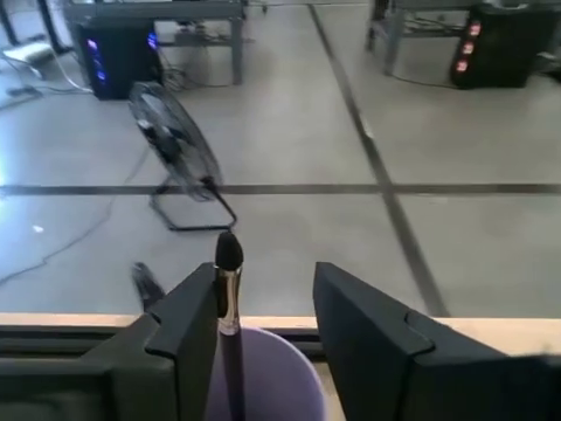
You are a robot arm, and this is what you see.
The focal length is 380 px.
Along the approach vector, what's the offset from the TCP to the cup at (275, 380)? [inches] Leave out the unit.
1.8
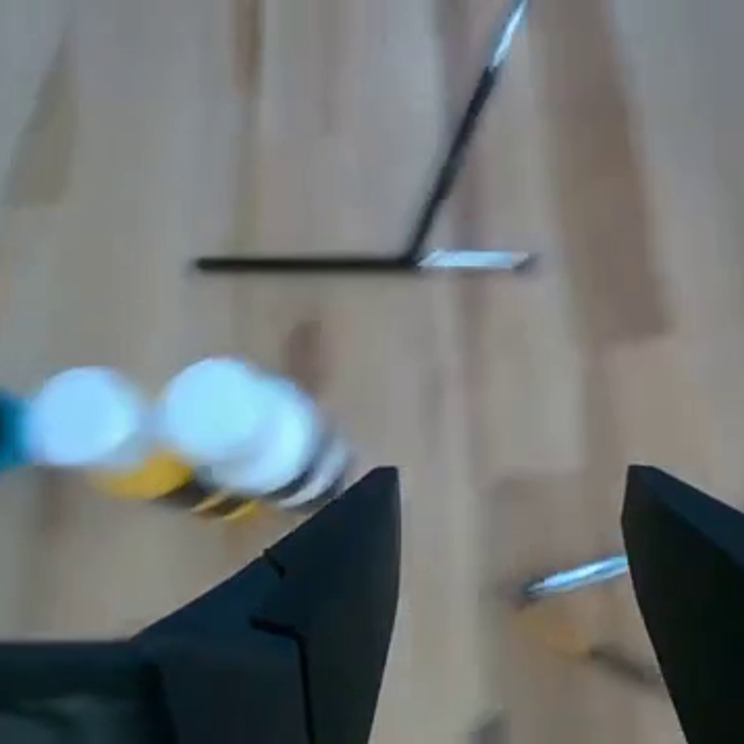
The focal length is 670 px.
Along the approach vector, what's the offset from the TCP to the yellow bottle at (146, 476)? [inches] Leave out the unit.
2.9
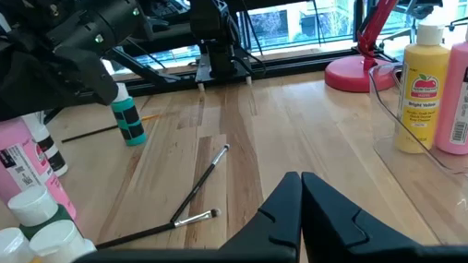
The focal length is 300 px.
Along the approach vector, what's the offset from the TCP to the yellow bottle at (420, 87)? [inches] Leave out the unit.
9.9
